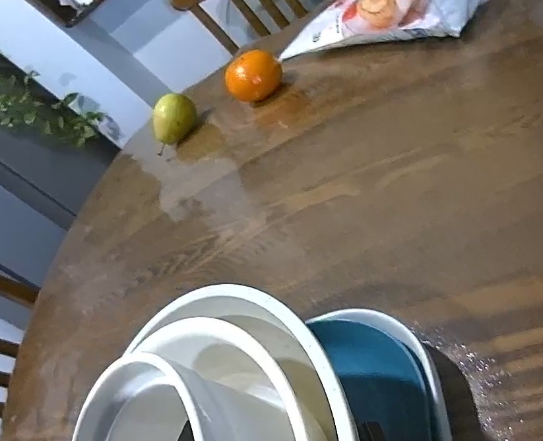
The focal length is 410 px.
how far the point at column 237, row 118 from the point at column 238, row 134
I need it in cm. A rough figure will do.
Around 4cm.

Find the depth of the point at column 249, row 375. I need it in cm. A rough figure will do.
Around 12cm.

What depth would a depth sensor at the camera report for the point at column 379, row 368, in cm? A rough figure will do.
Around 14cm.

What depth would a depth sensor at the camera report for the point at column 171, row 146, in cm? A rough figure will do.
Around 52cm.

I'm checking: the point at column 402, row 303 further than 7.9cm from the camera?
Yes.

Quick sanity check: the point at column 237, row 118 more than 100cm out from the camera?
No.

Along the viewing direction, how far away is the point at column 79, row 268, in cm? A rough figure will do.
Around 48cm.

